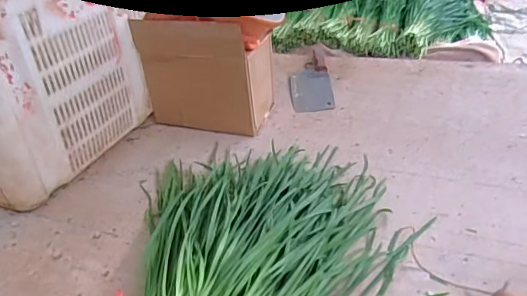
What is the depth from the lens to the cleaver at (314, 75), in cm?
102.1
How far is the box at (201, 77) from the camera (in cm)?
88.1
